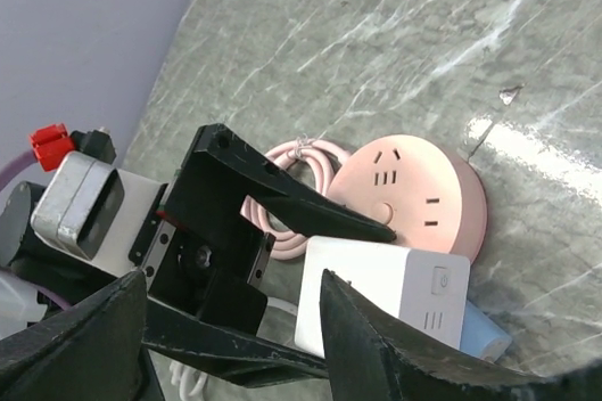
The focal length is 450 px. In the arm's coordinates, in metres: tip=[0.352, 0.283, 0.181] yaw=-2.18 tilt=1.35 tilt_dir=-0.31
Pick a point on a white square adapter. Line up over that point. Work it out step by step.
White square adapter: at (418, 286)
Where the gripper would land: (477, 320)
Gap right in the picture: about 0.011 m (measured in the arm's xy plane; from this camera angle, the point appears left of the landing spot)
Gap up in the picture: about 0.009 m
Picture right, in the arm's axes = (cos(yaw), sin(yaw)) = (cos(-2.18), sin(-2.18)) = (-0.572, -0.820)
Picture up, in the arm's axes = (-sin(yaw), cos(yaw)) = (0.820, -0.572)
Move = gap right * picture right + gap up * picture up = 0.011 * (-0.572, -0.820) + 0.009 * (0.820, -0.572) = (0.001, -0.014) m
Goal = tip + move = (0.352, 0.283) + (0.001, -0.014) = (0.353, 0.269) m
Distance to move = sqrt(0.001^2 + (-0.014)^2) = 0.014 m
Lined up before the move (within 0.02 m)? 0.014 < 0.02, so yes
